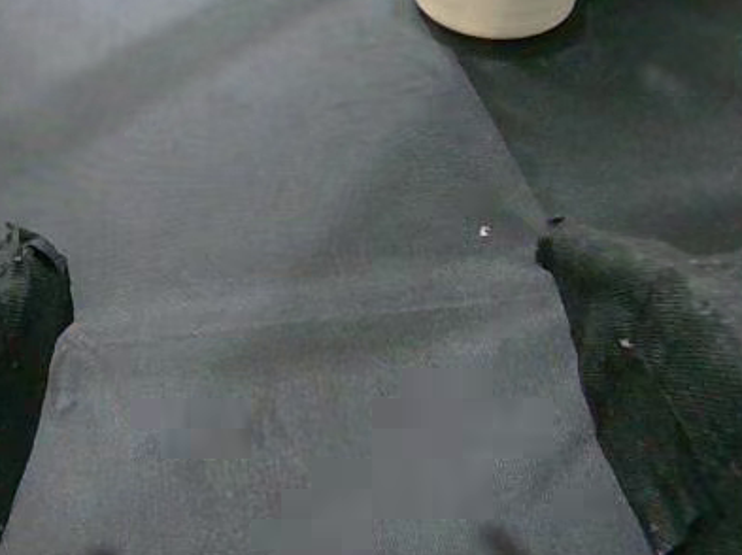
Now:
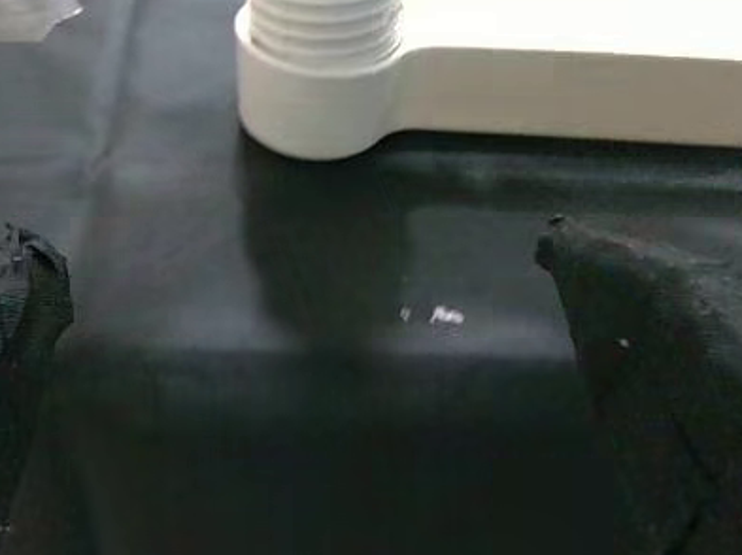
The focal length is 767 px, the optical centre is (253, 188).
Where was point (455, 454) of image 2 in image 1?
out of view
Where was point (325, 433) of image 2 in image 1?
out of view
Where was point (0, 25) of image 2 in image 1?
out of view
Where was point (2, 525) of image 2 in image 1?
on the gripper
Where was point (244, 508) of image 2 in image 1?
out of view
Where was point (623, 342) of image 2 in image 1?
on the gripper
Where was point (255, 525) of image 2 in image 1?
out of view
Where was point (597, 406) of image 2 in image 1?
on the gripper
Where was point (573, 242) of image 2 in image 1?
on the gripper
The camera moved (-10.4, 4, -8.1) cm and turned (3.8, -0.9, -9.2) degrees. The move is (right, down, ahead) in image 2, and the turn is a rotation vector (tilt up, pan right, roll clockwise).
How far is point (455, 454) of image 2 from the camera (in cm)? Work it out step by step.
Same point in image 1: out of view, so can't triangulate
Depth ≈ 19.0 cm
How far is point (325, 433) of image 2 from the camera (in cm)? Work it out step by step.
Same point in image 1: out of view, so can't triangulate
Depth ≈ 19.1 cm
